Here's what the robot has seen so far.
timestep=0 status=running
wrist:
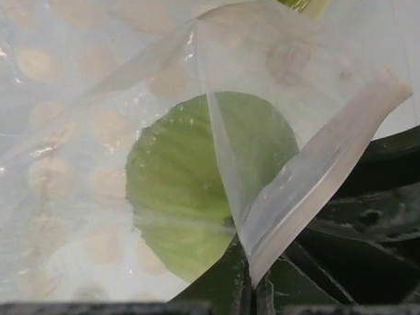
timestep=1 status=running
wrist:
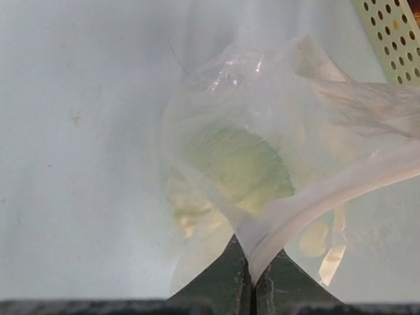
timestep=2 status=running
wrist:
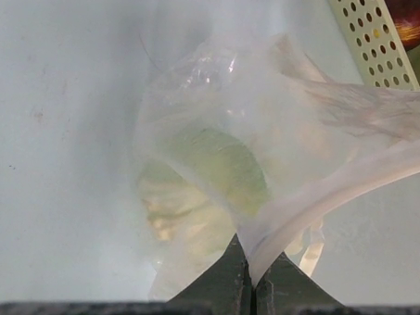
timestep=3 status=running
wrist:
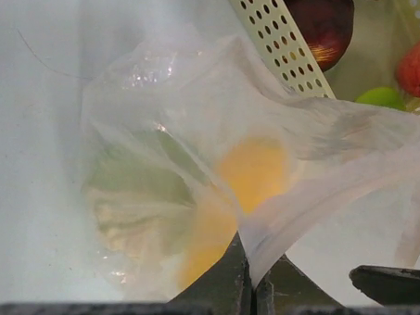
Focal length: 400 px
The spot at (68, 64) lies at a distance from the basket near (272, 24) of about 0.173 meters.
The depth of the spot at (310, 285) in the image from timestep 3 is 0.086 meters.
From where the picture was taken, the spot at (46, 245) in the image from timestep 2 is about 0.351 meters away.
